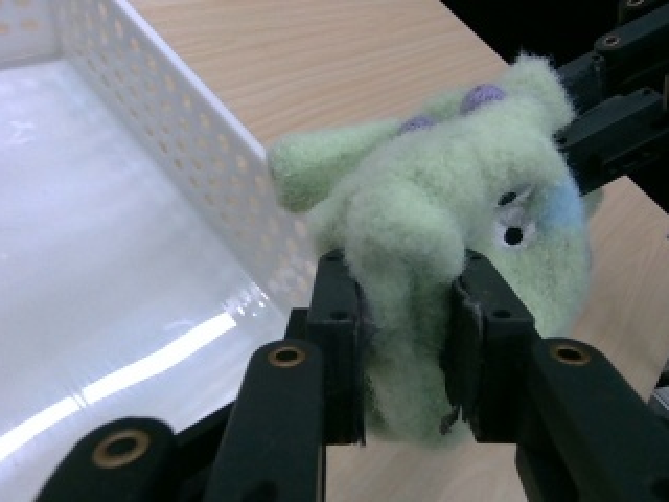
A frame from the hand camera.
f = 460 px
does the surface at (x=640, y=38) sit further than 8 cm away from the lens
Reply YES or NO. YES
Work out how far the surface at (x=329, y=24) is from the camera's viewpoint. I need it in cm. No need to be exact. 45 cm
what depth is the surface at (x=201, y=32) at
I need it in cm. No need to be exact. 38 cm
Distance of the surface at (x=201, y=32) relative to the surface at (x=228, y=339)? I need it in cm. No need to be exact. 26 cm
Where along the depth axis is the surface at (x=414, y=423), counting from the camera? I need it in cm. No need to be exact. 9 cm
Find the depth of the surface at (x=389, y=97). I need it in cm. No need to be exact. 41 cm
